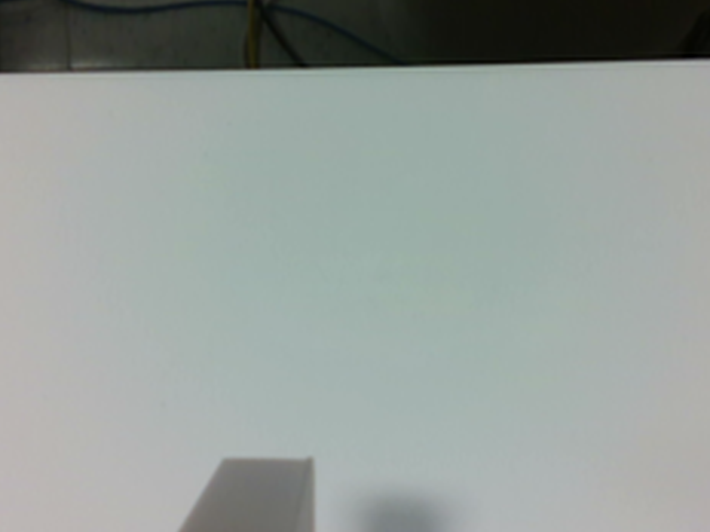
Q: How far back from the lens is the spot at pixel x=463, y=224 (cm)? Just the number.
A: 29.4
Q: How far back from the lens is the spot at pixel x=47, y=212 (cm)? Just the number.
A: 29.4
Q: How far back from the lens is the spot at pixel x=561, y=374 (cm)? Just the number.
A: 29.6
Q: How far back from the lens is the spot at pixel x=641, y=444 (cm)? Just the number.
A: 29.7
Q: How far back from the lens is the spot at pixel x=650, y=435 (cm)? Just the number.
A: 29.7
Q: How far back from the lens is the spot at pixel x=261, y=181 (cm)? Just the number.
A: 29.3
